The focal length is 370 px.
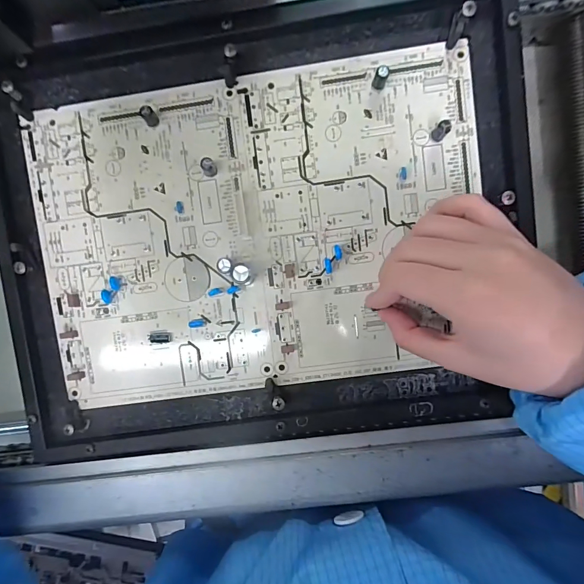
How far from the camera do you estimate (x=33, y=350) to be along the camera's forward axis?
234mm

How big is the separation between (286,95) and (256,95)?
0.062 ft

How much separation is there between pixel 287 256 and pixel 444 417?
15.1cm

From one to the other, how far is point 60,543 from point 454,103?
552mm

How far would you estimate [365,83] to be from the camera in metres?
0.248

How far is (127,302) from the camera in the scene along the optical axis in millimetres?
242

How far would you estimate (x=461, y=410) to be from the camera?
0.248 metres

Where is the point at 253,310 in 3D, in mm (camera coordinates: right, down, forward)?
(-26, 14, 242)

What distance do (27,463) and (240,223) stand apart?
229 millimetres

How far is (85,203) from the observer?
0.796 ft

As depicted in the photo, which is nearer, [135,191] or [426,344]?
[426,344]

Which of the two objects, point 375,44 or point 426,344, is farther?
point 375,44

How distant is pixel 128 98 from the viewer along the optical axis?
0.247 meters

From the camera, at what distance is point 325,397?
0.240m

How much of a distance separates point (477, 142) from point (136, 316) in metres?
0.245

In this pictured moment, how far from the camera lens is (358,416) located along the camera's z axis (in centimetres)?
24.3

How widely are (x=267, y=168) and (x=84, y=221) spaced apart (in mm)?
126

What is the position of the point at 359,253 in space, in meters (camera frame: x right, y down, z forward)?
(0.043, -0.023, 0.245)

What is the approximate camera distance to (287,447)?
235mm

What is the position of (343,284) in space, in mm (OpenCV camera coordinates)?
(32, -3, 243)

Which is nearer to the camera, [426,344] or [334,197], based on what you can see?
[426,344]
